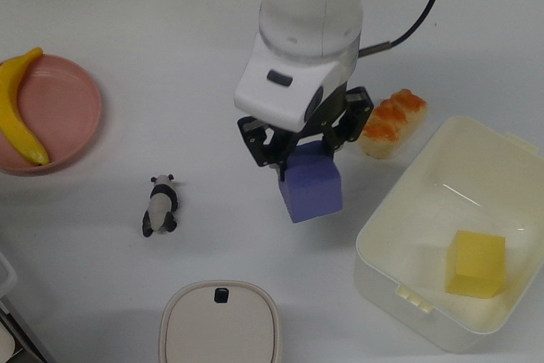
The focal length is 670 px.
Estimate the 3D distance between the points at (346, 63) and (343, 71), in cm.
0.7
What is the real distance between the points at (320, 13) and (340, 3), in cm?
1.6
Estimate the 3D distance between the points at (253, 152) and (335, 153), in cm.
11.0
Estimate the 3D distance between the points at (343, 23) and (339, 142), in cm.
20.7
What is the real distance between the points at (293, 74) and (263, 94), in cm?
3.0
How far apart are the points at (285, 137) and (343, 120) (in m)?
0.076
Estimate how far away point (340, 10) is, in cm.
50.8
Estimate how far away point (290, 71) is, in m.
0.550
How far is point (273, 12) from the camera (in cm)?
52.5
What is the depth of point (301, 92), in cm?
54.6
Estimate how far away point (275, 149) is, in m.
0.714
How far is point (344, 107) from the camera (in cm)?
67.0
